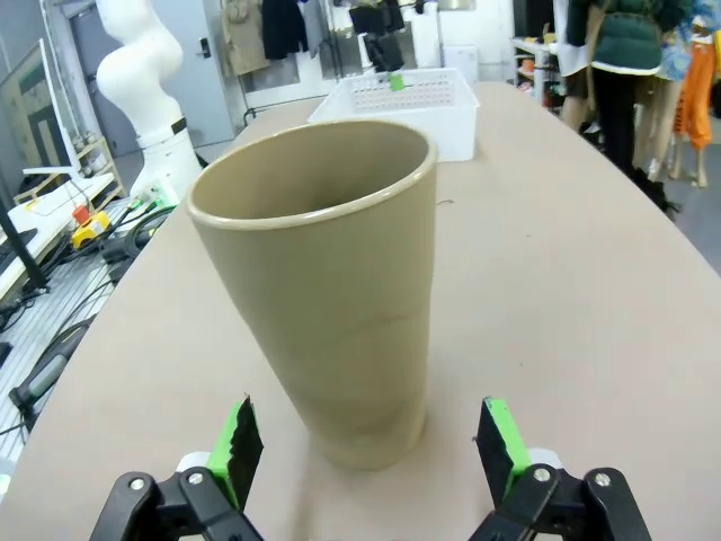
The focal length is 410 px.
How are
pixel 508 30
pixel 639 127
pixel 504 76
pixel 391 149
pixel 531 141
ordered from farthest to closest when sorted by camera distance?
1. pixel 504 76
2. pixel 508 30
3. pixel 639 127
4. pixel 531 141
5. pixel 391 149

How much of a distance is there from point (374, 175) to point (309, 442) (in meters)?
0.154

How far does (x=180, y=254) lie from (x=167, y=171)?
46.7 centimetres

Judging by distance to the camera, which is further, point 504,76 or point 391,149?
point 504,76

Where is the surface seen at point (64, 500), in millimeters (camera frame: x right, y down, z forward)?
(-205, 149, 195)

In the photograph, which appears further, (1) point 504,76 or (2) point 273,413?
(1) point 504,76

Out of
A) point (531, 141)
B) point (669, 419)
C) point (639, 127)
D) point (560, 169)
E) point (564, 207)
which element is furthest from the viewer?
point (639, 127)

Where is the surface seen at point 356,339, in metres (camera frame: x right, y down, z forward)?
(-0.003, 0.019, 0.133)

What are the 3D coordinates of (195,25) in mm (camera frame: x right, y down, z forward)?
(-1481, -2239, 2859)

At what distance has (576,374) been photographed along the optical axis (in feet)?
0.756

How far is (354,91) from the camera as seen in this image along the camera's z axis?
662 mm

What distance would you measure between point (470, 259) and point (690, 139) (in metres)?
2.699

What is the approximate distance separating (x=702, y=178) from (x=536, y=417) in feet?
9.290

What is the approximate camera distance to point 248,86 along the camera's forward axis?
3.572 metres

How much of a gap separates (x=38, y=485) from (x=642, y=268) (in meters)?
0.510

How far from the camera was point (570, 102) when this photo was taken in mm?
1917

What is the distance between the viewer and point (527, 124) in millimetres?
577

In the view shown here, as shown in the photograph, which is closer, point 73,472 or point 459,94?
point 73,472

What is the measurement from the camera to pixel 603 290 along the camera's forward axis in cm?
28.2

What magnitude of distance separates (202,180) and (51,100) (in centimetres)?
95.0

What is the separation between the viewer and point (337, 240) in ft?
0.349

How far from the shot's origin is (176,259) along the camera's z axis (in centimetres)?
40.6

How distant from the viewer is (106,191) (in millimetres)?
2891
